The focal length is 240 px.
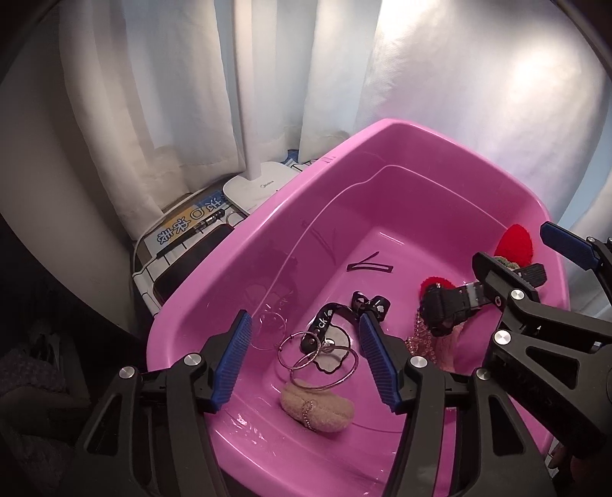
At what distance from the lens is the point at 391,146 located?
0.259 meters

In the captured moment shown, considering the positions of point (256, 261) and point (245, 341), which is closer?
point (245, 341)

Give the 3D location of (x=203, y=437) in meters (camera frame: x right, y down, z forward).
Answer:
(-0.028, 0.049, 0.045)

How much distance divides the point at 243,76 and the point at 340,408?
0.428 metres

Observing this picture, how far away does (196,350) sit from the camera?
109 millimetres

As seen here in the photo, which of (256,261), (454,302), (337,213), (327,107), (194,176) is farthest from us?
(194,176)

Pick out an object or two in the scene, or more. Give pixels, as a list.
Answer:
- rings [306,354]

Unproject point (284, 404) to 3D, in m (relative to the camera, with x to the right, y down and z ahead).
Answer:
(-0.021, 0.144, 0.195)

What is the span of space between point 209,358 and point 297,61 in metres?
0.487

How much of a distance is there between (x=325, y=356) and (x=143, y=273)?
12.46 inches

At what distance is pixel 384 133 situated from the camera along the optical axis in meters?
0.229

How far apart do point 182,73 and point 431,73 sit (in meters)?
0.337

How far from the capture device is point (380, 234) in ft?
1.210

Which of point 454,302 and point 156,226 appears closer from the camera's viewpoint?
point 454,302

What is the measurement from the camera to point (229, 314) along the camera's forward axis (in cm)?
13.5

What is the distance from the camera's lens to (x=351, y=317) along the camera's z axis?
28.8 cm

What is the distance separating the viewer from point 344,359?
260mm

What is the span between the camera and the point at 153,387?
0.061 m
